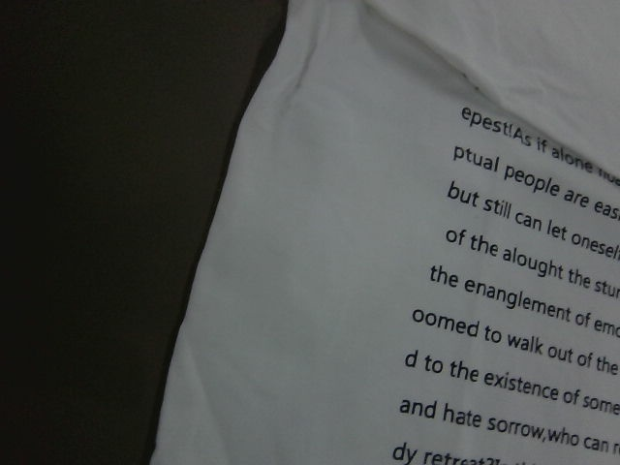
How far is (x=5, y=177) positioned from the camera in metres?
0.166

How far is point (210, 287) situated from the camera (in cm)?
18.9

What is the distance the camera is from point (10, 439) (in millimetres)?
164

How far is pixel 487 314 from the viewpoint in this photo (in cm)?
23.7

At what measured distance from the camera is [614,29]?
277 millimetres

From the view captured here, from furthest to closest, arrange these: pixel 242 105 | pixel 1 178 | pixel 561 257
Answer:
pixel 561 257 → pixel 242 105 → pixel 1 178

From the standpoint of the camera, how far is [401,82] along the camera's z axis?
0.226 metres

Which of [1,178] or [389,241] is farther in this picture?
[389,241]

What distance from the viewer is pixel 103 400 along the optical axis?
17.4 cm

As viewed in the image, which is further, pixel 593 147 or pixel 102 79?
pixel 593 147

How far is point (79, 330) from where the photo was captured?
172 millimetres

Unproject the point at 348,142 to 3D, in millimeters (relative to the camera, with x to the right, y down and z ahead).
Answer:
(18, -44, 216)

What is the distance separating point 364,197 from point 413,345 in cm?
7.6

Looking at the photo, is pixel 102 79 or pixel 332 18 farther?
pixel 332 18

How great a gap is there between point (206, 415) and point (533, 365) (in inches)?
6.85

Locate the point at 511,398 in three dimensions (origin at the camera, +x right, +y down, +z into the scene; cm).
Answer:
(10.6, 8.7, 23.8)

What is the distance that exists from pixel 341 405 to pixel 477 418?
0.077 m

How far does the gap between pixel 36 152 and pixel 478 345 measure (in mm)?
219

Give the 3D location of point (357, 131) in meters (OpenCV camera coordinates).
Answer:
(0.023, -0.050, 0.217)

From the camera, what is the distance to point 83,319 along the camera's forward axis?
6.80 inches

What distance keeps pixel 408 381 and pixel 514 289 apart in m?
0.080

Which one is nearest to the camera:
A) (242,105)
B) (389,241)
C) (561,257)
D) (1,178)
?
(1,178)

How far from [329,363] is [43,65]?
17.0 centimetres
